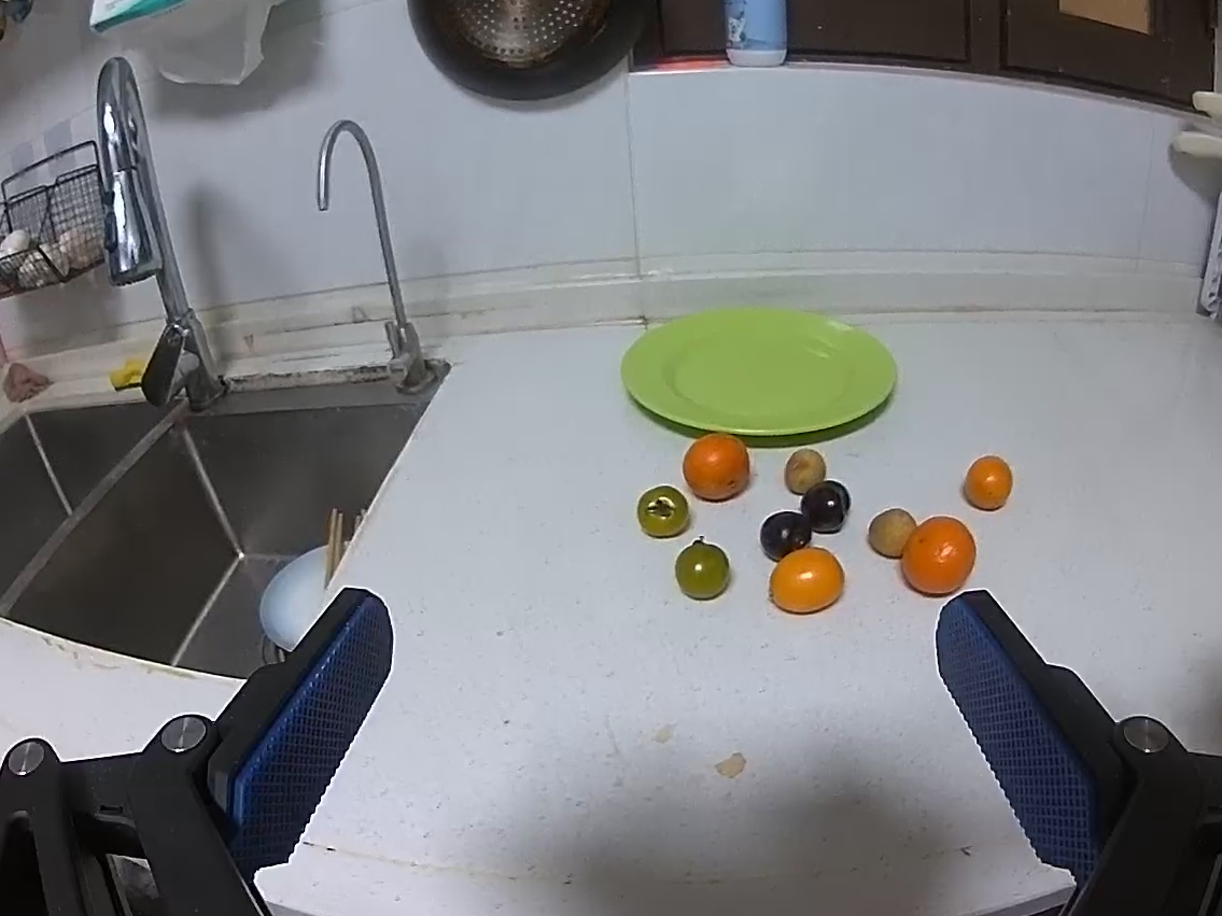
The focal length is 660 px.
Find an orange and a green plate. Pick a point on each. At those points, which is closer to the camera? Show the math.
Orange: pixel (938, 558), depth ≈ 30.4 cm
Green plate: pixel (758, 372), depth ≈ 54.1 cm
Depths: 30.4 < 54.1
Closer to the camera: orange
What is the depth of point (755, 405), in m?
0.495
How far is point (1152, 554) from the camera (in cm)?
31.7
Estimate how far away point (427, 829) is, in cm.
21.7
